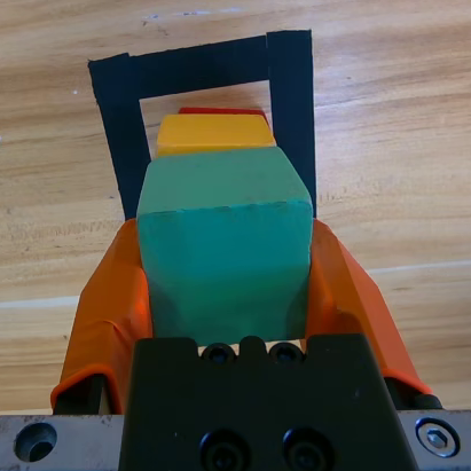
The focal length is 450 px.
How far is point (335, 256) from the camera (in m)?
0.116
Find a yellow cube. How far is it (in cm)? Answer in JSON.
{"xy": [214, 133], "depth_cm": 15.8}
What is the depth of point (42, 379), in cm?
29.9
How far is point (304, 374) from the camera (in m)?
0.072
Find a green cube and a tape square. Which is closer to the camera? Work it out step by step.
Green cube: pixel (225, 244), depth ~ 11.0 cm
Tape square: pixel (119, 124), depth ~ 22.2 cm
Comparison: 11.0 < 22.2
Closer: green cube
